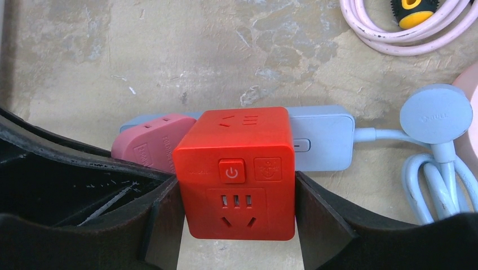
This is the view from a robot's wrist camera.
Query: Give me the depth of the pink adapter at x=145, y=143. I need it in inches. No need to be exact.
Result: ~5 inches
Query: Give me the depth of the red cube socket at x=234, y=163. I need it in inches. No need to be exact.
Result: ~4 inches
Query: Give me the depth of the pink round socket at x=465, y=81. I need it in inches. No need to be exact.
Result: ~7 inches
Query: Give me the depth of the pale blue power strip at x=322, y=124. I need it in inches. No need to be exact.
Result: ~6 inches
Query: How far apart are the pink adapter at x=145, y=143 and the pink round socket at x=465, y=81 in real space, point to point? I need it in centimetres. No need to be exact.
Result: ~22 centimetres
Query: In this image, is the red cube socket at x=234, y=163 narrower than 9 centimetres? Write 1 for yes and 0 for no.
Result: 1
